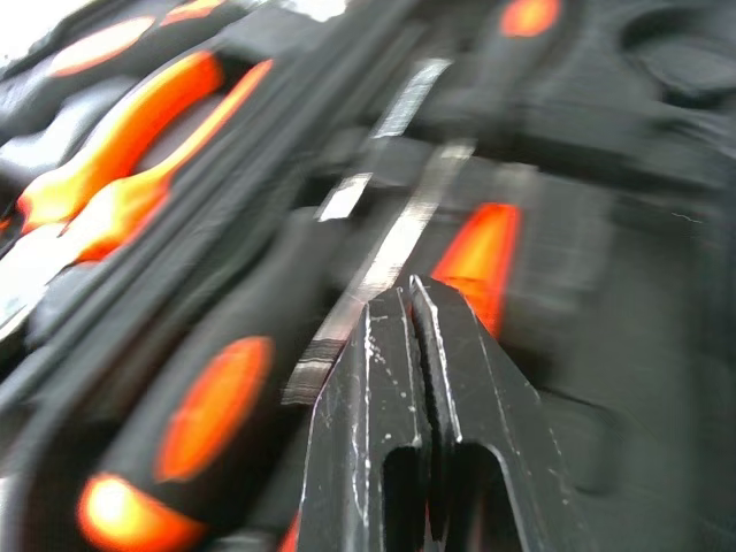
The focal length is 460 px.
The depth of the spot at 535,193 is 119 mm.
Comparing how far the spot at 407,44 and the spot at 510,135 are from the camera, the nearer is the spot at 510,135.
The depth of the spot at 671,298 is 106 mm.
